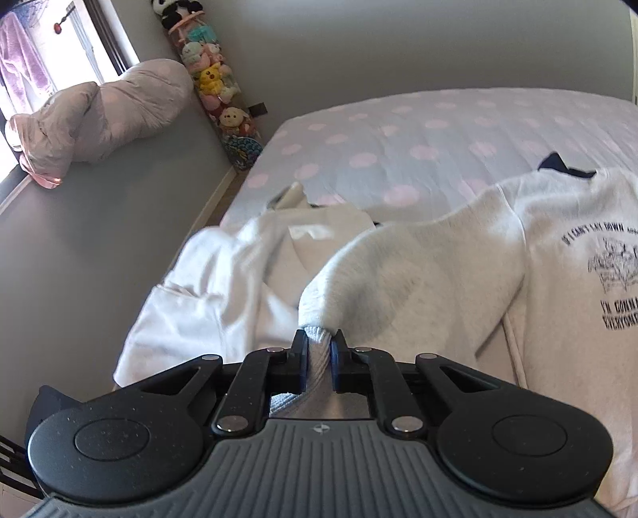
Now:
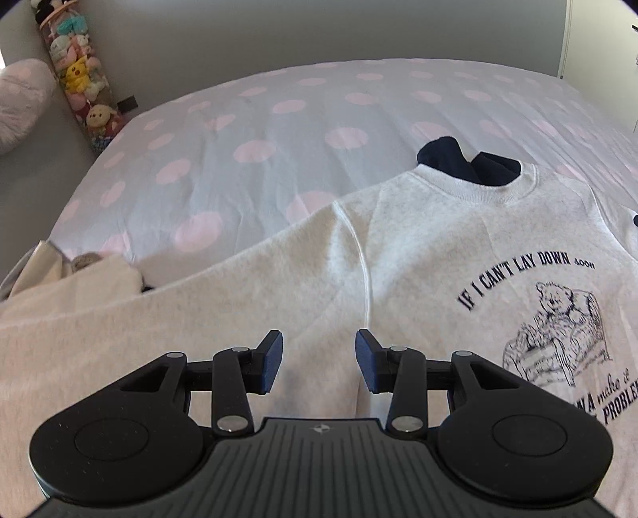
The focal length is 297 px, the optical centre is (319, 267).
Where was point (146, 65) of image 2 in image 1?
[275, 76]
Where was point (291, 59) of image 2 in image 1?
[408, 80]
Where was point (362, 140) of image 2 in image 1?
[495, 151]
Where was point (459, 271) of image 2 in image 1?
[560, 227]
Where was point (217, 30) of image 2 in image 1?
[341, 50]
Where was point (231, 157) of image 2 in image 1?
[408, 155]
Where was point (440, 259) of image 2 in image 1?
[548, 218]
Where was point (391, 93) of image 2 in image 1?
[507, 118]
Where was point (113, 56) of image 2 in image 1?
[243, 65]
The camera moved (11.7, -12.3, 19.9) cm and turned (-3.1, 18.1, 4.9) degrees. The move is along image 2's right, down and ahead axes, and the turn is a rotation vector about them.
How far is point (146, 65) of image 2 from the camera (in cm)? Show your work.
Same point in image 1: (275, 76)
Lens distortion: too large to triangulate
Depth by eye ≈ 119.1 cm
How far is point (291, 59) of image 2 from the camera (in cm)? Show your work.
Same point in image 1: (408, 80)
Lens distortion: too large to triangulate
Depth by eye ≈ 134.0 cm
